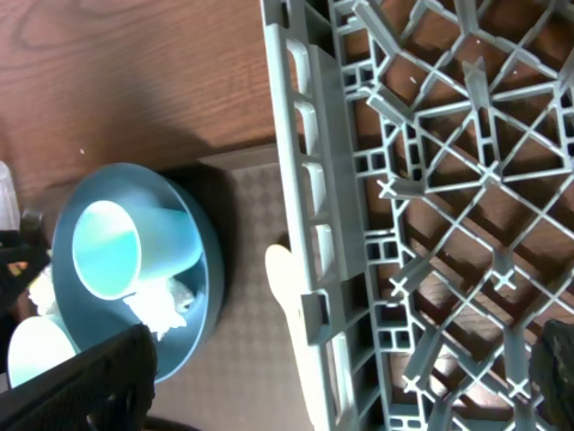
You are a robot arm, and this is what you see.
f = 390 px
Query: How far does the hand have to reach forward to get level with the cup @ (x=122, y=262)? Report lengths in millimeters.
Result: roughly 211 millimetres
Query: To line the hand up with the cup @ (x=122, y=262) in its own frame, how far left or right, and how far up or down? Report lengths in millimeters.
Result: left 187 millimetres and down 105 millimetres
